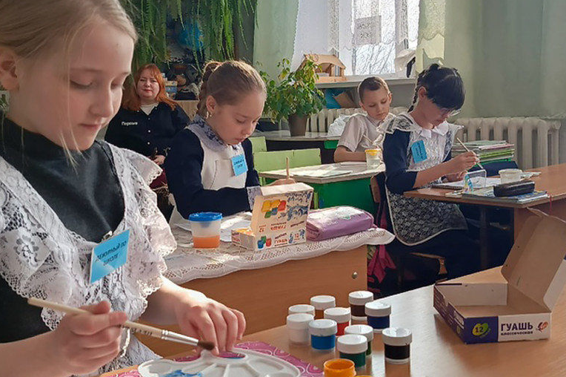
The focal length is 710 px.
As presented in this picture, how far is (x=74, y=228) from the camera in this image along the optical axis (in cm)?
111

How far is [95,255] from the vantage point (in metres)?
1.08

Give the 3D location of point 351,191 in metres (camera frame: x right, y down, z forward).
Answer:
(0.35, 0.01, 3.63)

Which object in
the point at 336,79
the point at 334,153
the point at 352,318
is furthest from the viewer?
the point at 336,79

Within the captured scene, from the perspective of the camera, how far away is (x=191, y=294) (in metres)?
1.18

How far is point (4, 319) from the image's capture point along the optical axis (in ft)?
3.36

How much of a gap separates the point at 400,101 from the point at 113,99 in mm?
4608

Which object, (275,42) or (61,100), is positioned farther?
(275,42)

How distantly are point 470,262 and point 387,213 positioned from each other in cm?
44

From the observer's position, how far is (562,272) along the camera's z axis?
1.14 meters

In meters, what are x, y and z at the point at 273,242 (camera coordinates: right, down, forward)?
(-0.02, 0.15, 1.98)

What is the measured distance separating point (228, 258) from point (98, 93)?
2.95 ft

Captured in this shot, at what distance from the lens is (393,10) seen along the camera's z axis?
5.37m

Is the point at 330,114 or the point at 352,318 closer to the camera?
the point at 352,318

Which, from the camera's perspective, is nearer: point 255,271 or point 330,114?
point 255,271

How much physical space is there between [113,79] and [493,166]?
2.91 metres

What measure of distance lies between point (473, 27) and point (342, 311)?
3.84 meters

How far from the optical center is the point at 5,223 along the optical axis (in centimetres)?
99

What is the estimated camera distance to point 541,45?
14.0 feet

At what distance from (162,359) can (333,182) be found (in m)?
2.48

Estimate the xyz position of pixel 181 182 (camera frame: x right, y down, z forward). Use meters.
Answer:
(-0.34, -0.02, 2.42)

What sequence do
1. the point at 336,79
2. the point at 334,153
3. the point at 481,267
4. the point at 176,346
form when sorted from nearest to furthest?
the point at 176,346
the point at 481,267
the point at 334,153
the point at 336,79

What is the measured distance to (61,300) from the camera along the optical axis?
1026 mm
